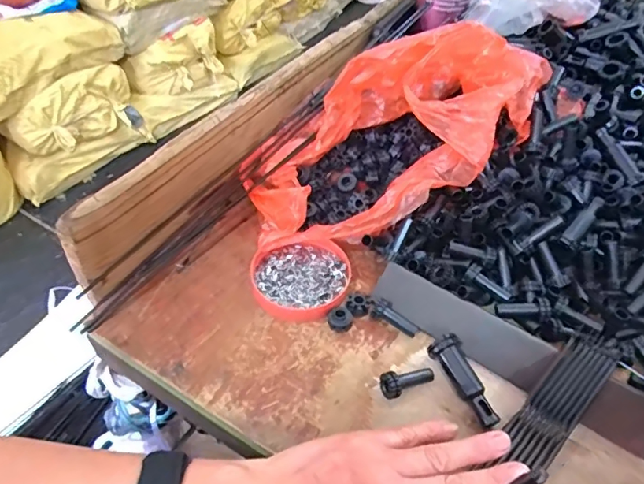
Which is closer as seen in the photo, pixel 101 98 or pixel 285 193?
pixel 285 193

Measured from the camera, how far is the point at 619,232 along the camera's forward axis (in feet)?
1.34

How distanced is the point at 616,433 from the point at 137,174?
1.264 ft

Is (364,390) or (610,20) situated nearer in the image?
(364,390)

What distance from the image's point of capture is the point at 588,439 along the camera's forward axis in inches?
13.16

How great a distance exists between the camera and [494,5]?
518mm

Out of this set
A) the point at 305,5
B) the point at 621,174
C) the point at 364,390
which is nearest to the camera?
the point at 364,390

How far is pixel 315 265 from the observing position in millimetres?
417

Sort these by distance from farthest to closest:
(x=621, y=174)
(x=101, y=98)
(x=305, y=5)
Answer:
(x=305, y=5) → (x=101, y=98) → (x=621, y=174)

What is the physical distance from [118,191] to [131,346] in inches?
4.55

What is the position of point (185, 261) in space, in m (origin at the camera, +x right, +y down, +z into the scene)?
(-0.119, 0.017, 0.430)

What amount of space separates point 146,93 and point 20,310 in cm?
85.6

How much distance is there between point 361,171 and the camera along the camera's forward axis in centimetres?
49.3

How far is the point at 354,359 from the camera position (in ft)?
1.21

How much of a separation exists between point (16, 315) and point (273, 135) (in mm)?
1138

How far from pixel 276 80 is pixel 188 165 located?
130mm

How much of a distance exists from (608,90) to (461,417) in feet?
1.34

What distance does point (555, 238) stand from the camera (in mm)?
394

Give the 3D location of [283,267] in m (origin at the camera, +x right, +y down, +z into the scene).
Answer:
(-0.033, 0.022, 0.414)

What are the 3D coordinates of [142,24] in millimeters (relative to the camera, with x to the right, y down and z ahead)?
(-566, -688, 1555)

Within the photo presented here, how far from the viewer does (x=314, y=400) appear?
346 mm

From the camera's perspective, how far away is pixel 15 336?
50.30 inches

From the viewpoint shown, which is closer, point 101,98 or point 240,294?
point 240,294
